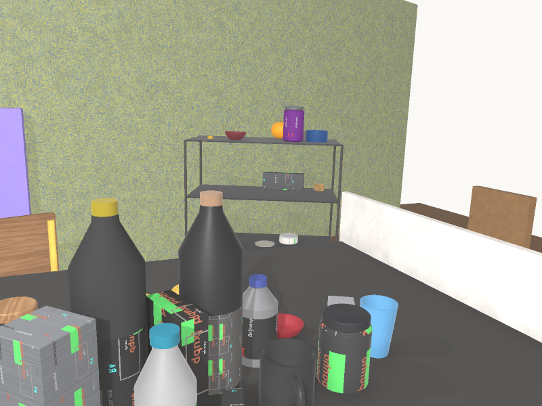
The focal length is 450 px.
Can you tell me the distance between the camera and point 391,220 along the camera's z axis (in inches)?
49.55

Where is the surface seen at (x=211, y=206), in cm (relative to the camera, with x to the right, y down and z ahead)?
(-7.7, 0.5, 59.3)

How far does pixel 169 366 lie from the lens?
449 mm

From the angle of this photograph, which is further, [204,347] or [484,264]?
[484,264]

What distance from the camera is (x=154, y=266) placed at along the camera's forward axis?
3.998 feet

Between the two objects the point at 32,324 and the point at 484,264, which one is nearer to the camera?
the point at 32,324

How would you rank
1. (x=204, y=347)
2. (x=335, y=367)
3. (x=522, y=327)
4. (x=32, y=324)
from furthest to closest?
(x=522, y=327)
(x=335, y=367)
(x=204, y=347)
(x=32, y=324)

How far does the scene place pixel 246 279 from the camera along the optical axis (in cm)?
114.1

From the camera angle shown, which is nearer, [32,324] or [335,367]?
[32,324]

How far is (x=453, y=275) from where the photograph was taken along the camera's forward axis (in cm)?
106.1

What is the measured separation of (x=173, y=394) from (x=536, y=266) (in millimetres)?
738

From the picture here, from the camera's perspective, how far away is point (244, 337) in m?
0.751

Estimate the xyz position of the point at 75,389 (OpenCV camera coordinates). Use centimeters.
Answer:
(-20.1, 19.2, 46.8)

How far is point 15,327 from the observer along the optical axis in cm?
45.9

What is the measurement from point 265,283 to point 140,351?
0.254 meters

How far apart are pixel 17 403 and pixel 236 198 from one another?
144.6cm

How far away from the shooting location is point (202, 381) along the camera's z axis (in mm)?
553

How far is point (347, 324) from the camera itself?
66.5cm

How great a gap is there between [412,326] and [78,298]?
2.158 ft

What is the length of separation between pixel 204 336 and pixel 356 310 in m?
0.272

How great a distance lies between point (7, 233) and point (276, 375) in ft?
5.221

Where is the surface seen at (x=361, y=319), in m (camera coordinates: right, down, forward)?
(0.136, 0.174, 0.682)

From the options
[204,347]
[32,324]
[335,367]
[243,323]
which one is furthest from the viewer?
[243,323]
